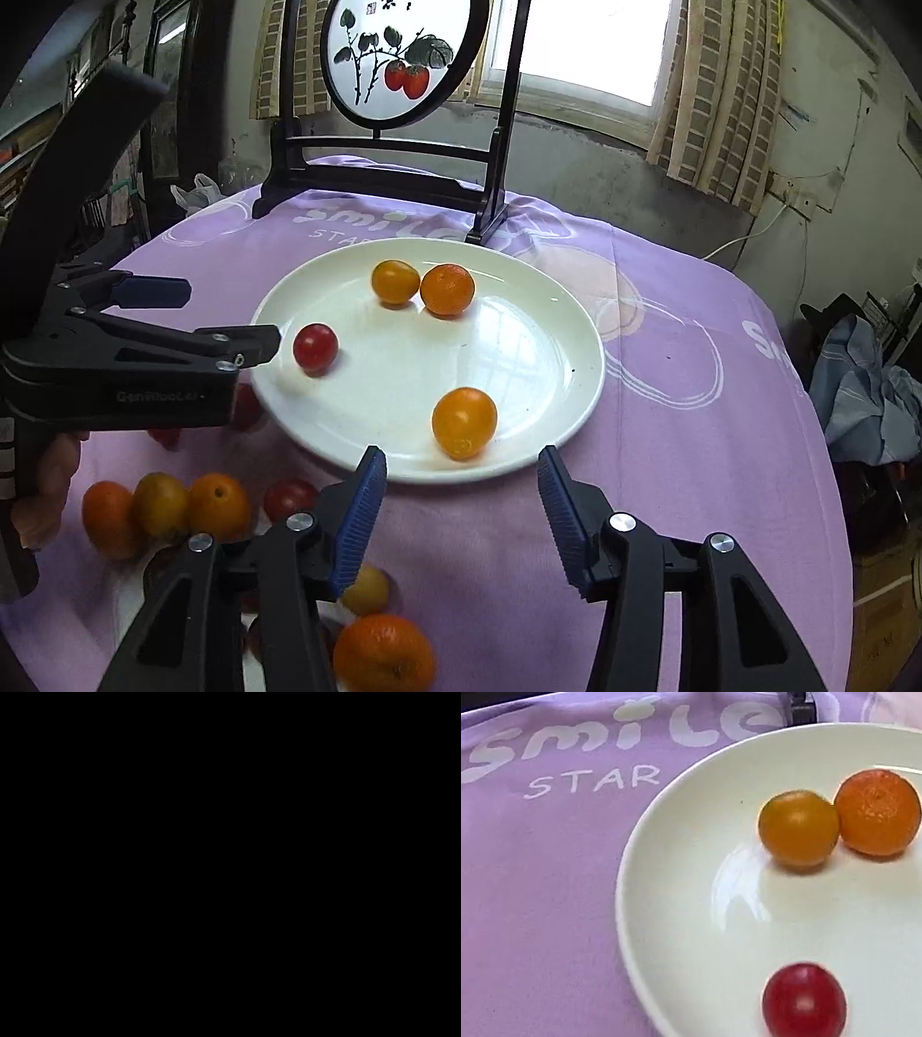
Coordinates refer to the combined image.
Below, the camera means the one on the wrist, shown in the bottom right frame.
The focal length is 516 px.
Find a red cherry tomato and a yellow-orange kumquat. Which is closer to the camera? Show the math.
Red cherry tomato: pixel (803, 1009), depth ≈ 17.1 cm
Yellow-orange kumquat: pixel (798, 830), depth ≈ 22.9 cm
Depths: 17.1 < 22.9
Answer: red cherry tomato
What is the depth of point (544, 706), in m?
0.376
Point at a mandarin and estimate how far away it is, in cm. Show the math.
Pixel: (878, 813)
Opposite edges: (870, 770), (889, 860)
Size in pixels = √((889 - 870)² + (860 - 770)²) = 92 px
Real size ≈ 4.5 cm
Distance from the camera = focal length · real size / size in pixels = 516 · 4.5 / 92 = 25.2 cm
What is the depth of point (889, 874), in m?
0.244
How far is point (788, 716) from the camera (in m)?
0.341
